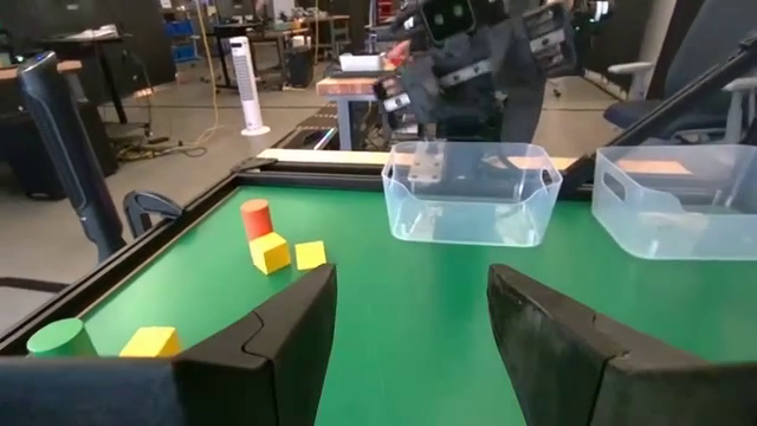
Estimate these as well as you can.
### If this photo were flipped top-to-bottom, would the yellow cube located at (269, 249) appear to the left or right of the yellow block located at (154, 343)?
right

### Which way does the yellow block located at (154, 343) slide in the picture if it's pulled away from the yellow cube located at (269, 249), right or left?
left

